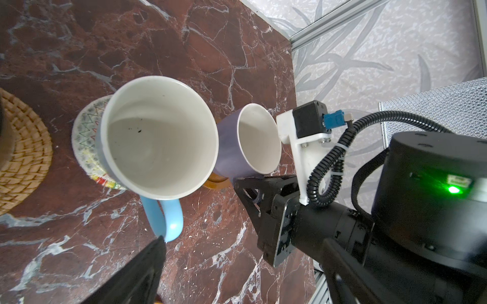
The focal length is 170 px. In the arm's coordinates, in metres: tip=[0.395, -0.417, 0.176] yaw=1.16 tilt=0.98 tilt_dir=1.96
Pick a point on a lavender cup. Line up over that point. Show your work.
Lavender cup: at (227, 150)
Where the gripper would land: (182, 228)
Gap right in the picture ≈ 0.063 m
Gap up in the picture ≈ 0.071 m
Picture right, in the arm's axes = (cos(yaw), sin(yaw)) = (cos(1.16), sin(1.16)) = (0.399, 0.917)
Picture up, in the arm's axes = (-sin(yaw), cos(yaw)) = (-0.917, 0.399)
Move = gap right · picture right + gap up · picture up = 0.063 · (0.399, 0.917) + 0.071 · (-0.917, 0.399) = (-0.040, 0.086) m
Target = tip + move = (0.395, -0.417) + (-0.040, 0.086) = (0.355, -0.331) m
Distance to move = √((-0.040)² + 0.086²) = 0.095 m
Lined up before moving (within 0.02 m)? 0.095 ≥ 0.02, so no
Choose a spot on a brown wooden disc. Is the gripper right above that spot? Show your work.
Brown wooden disc: at (214, 183)
Where the gripper would land: (182, 228)
Gap right in the picture ≈ 0.098 m
Gap up in the picture ≈ 0.034 m
Picture right, in the arm's axes = (cos(yaw), sin(yaw)) = (cos(1.16), sin(1.16)) = (0.399, 0.917)
Picture up, in the arm's axes = (-sin(yaw), cos(yaw)) = (-0.917, 0.399)
Move = gap right · picture right + gap up · picture up = 0.098 · (0.399, 0.917) + 0.034 · (-0.917, 0.399) = (0.008, 0.103) m
Target = tip + move = (0.395, -0.417) + (0.008, 0.103) = (0.403, -0.314) m
Distance to move = √(0.008² + 0.103²) = 0.103 m
Lined up (within 0.02 m)? 0.103 ≥ 0.02, so no
